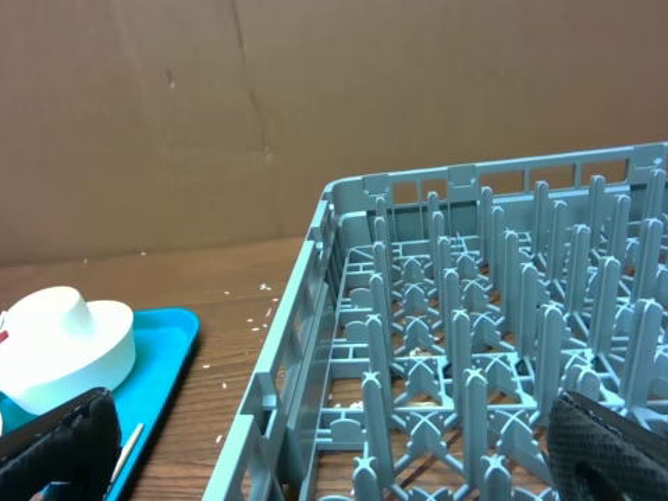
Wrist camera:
Q1. Can you tell how far pixel (611, 479) is from the camera?
A. 75 millimeters
B. 112 millimeters
A1. A

Q2. Can you tell how far pixel (628, 279) is from the camera?
A. 886 millimeters
B. 410 millimeters
A2. B

Q3. Can you tell how far pixel (522, 85) is from the camera?
A. 540 millimeters
B. 248 millimeters
C. 1178 millimeters
D. 114 millimeters
A3. A

Q4. Can you tell how far pixel (128, 164) is from the camera?
A. 619 millimeters
B. 390 millimeters
A4. A

Q5. Can you tell how far pixel (9, 441) is from the camera?
A. 31 millimeters
B. 46 millimeters
C. 69 millimeters
A5. C

Q6. Can you tell how far pixel (155, 109) is from the camera?
A. 99 millimeters
B. 322 millimeters
C. 580 millimeters
D. 179 millimeters
A6. C

Q7. Calculate the distance from pixel (468, 380) to pixel (155, 109).
A. 354 millimeters
B. 525 millimeters
A7. B

Q8. Please report the distance between the lens and pixel (468, 380).
A. 144 millimeters
B. 228 millimeters
A8. B

